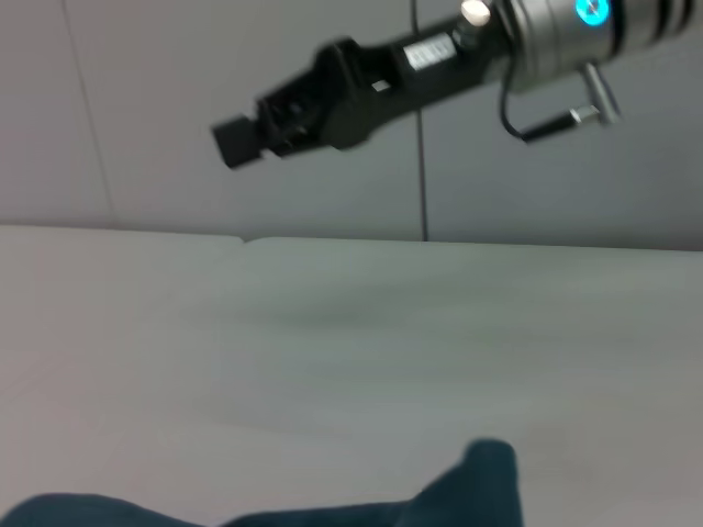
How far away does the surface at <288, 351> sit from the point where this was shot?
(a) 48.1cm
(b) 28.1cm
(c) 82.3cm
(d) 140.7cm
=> (a) 48.1cm
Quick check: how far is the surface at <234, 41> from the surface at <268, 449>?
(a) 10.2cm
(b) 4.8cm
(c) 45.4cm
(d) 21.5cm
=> (c) 45.4cm
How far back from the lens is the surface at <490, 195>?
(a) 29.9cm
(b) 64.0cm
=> (b) 64.0cm
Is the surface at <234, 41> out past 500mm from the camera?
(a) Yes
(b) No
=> (a) Yes
